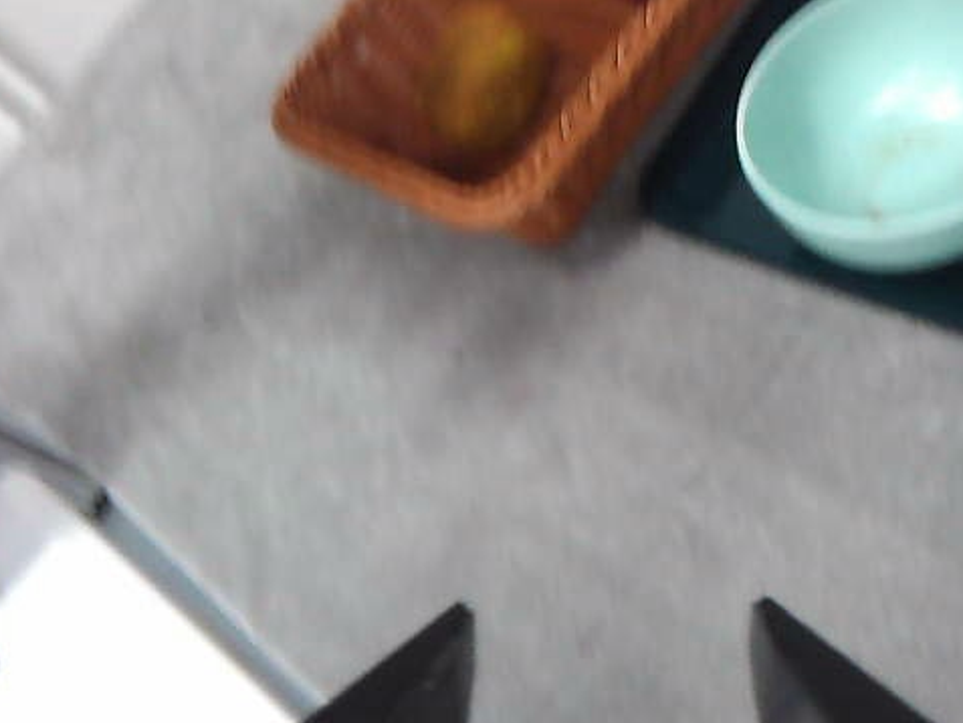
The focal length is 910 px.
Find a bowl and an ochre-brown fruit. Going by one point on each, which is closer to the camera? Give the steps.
Bowl: pixel (911, 110), depth ≈ 38.5 cm
Ochre-brown fruit: pixel (481, 71), depth ≈ 43.4 cm
Comparison: 38.5 < 43.4
Answer: bowl
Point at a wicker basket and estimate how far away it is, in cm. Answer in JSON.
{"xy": [554, 152], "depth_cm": 37.7}
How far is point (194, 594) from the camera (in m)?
0.432
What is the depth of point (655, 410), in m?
0.378
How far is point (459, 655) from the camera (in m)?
0.111
